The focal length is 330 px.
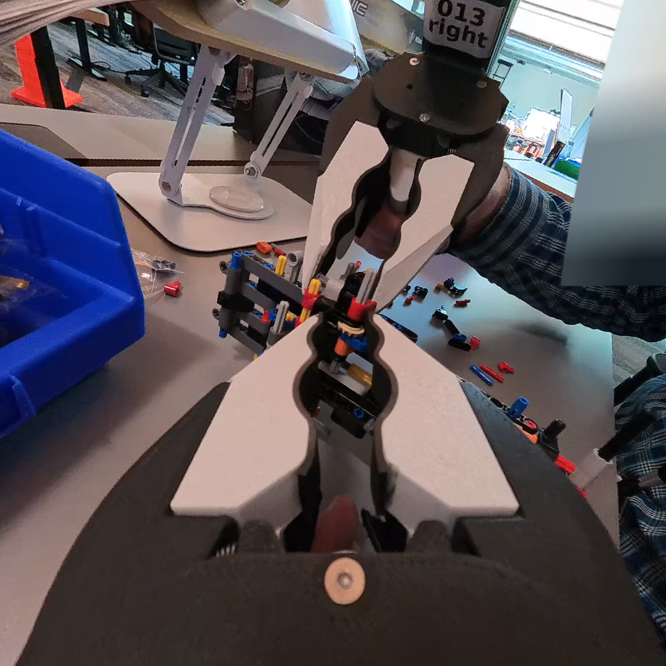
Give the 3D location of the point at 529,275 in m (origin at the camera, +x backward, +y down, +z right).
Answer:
(-0.328, -0.055, 0.199)

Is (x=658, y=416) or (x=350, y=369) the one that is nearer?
(x=350, y=369)

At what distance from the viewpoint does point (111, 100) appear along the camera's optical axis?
9.652 ft

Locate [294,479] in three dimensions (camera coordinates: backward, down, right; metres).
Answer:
(-0.067, 0.031, -0.008)

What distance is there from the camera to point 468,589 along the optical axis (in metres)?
0.04

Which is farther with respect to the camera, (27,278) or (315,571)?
(27,278)

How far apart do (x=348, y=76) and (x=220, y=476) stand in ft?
1.54

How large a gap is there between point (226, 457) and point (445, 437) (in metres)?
0.05

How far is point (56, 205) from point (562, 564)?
0.722 ft

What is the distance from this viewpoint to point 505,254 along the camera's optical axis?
312mm

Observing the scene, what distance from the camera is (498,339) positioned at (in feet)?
1.18

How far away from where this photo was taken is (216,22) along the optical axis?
23.1 centimetres

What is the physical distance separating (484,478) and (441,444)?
0.01 metres

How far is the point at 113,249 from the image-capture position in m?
0.16

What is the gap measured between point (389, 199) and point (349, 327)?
11.2 cm

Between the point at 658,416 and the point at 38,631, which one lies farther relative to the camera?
the point at 658,416

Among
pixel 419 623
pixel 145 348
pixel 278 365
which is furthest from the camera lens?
pixel 145 348

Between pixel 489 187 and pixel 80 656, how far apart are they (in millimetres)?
209

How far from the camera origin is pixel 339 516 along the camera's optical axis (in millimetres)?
167

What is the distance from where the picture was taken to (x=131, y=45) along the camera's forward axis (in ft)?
14.58

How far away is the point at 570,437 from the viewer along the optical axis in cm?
26.8

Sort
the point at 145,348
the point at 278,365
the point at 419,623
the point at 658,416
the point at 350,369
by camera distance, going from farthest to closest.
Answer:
1. the point at 658,416
2. the point at 145,348
3. the point at 350,369
4. the point at 278,365
5. the point at 419,623

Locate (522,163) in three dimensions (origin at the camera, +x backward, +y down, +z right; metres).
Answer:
(-1.968, -0.983, 1.126)
